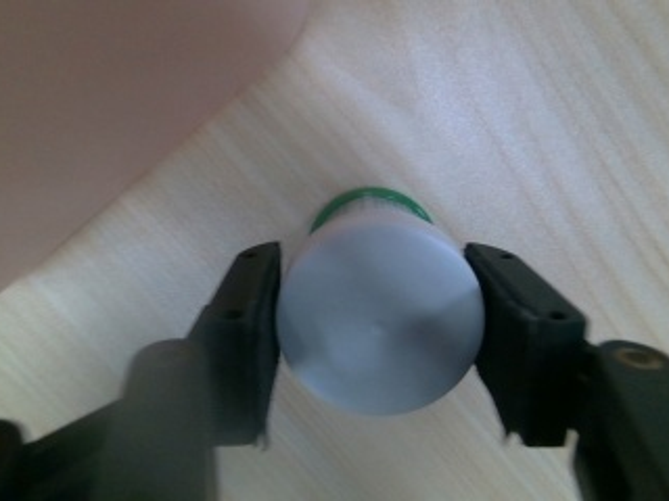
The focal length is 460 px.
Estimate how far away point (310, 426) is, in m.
0.156
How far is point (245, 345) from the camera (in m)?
0.072
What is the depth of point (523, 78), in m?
0.124
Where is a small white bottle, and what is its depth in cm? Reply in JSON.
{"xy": [379, 305], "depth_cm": 8.0}
